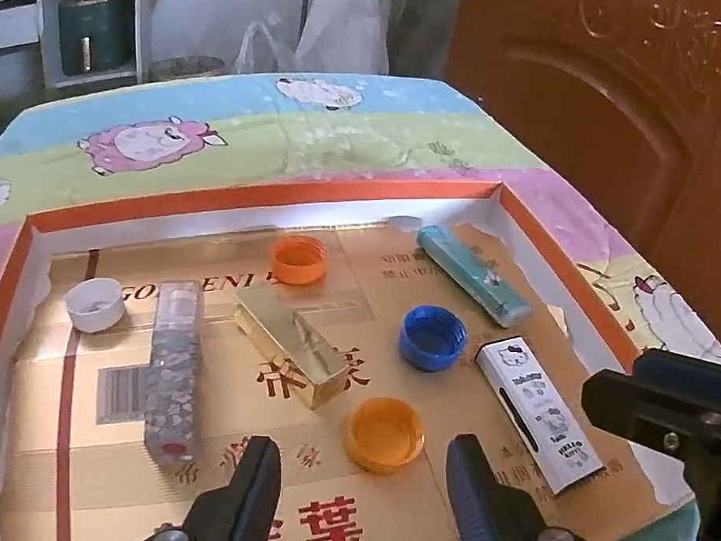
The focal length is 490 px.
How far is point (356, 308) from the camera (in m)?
0.242
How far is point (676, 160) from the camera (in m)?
0.514
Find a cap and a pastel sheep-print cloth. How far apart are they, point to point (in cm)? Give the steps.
Cap: at (386, 428), depth ≈ 19.0 cm
Pastel sheep-print cloth: at (215, 132), depth ≈ 38.0 cm
Gap across the image ≈ 24.7 cm
Depth gap = 38.0 − 19.0 = 19.0 cm
Distance = √(gap across the image² + depth gap²) = √(24.7² + 19.0²) = 31.2 cm
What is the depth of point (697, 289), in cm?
52.4
